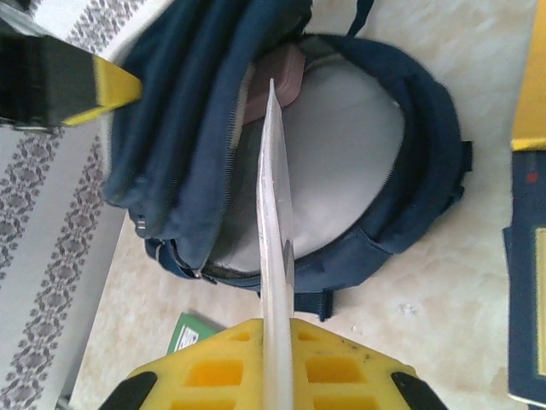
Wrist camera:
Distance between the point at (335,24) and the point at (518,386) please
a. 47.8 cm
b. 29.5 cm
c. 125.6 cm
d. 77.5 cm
a.
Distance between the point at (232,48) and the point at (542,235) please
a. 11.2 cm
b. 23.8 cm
b.
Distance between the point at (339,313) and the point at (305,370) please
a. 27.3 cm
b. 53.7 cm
a.
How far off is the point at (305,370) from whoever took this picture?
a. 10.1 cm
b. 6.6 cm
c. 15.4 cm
b.
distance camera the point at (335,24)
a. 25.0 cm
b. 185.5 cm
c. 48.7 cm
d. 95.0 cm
c.
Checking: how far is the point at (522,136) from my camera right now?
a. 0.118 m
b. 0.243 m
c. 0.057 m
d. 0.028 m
b.
